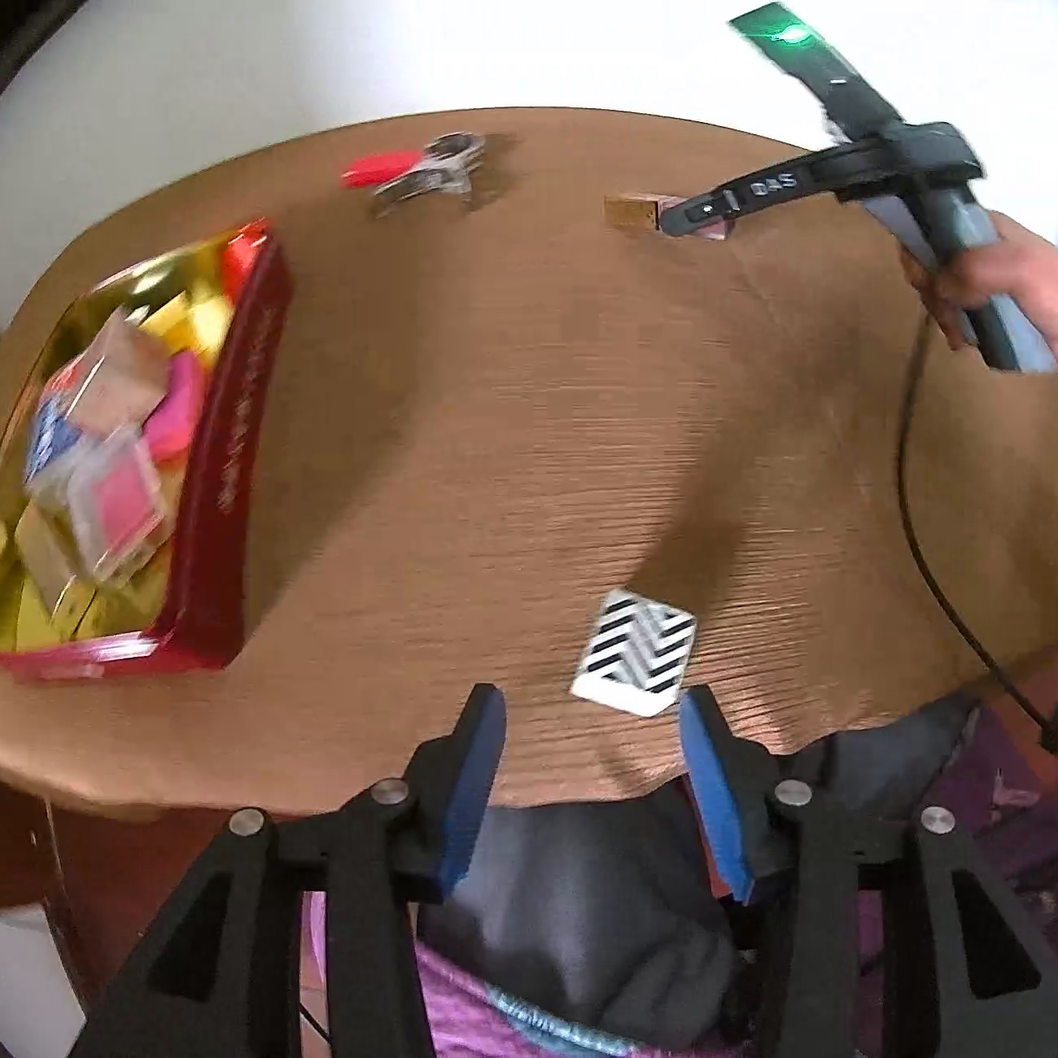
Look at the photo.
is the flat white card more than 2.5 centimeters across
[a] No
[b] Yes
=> [b] Yes
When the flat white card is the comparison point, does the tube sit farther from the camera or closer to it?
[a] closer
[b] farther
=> [b] farther
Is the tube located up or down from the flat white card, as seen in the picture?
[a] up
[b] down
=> [a] up
